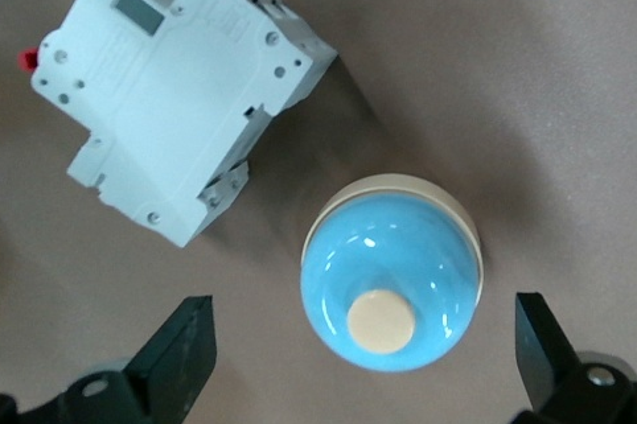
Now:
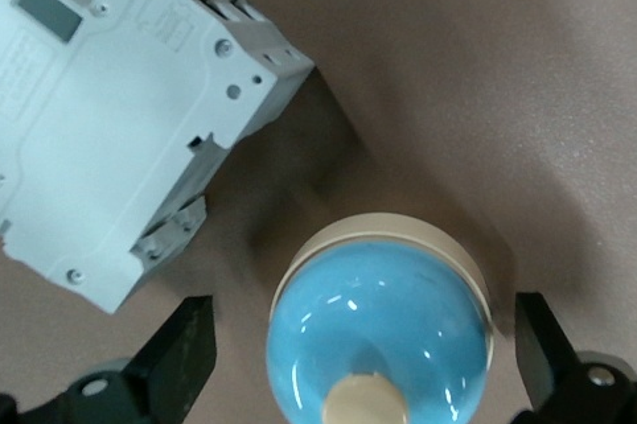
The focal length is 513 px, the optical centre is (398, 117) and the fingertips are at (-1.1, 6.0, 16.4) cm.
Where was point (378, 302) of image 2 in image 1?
[390, 240]
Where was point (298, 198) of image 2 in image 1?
[323, 163]
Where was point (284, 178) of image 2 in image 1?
[312, 147]
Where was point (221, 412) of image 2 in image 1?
[258, 341]
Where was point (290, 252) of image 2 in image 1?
[316, 208]
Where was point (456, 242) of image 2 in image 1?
[452, 197]
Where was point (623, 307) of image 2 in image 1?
[589, 250]
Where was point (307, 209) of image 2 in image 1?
[331, 172]
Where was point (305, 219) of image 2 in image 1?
[330, 180]
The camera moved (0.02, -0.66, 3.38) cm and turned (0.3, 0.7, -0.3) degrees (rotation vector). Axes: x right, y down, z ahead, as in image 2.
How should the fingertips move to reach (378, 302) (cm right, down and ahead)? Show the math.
Same point in image 1: (390, 240)
Lens distortion: small
With the camera's turn undone = (390, 240) rotated by (-0.3, -0.7, 0.3) degrees = (383, 243)
Parallax in y = 243 - 302 = -59 px
Pixels from centre = 243 - 117 = 126 px
Depth = (focal length * move down - pixels from centre * move ahead) / parallax = (513 * (-0.66) - 126 * 3.38) / (-59) = (-338.58 - 425.88) / (-59) = -764.46 / (-59) = 13.0 cm
Right of the camera = (x - centre x) * depth / focal length = (378 - 398) * 13.0 / 513 = -0.5 cm
Down from the camera = (y - centre y) * depth / focal length = (302 - 117) * 13.0 / 513 = 4.7 cm
From the fingertips = (right, down, depth) - fingertips = (-0.5, 4.7, 13.0) - (-1.1, 6.0, 16.4) = (0.6, -1.3, -3.4) cm
Between the fingers? maybe
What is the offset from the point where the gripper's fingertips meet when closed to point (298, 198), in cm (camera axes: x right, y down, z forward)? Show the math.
Same point in image 1: (323, 163)
Lens distortion: small
With the camera's turn undone = (323, 163) rotated by (-0.3, -0.7, 0.3) degrees = (316, 165)
Parallax in y = 165 - 198 = -33 px
Pixels from centre = 165 - 117 = 48 px
Depth = (focal length * move down - pixels from centre * move ahead) / parallax = (513 * (-0.66) - 48 * 3.38) / (-33) = (-338.58 - 162.24) / (-33) = -500.82 / (-33) = 15.2 cm
Right of the camera = (x - centre x) * depth / focal length = (298 - 398) * 15.2 / 513 = -3.0 cm
Down from the camera = (y - centre y) * depth / focal length = (198 - 117) * 15.2 / 513 = 2.4 cm
From the fingertips = (right, down, depth) - fingertips = (-3.0, 2.4, 15.2) - (-1.1, 6.0, 16.4) = (-1.9, -3.6, -1.2) cm
Between the fingers? no
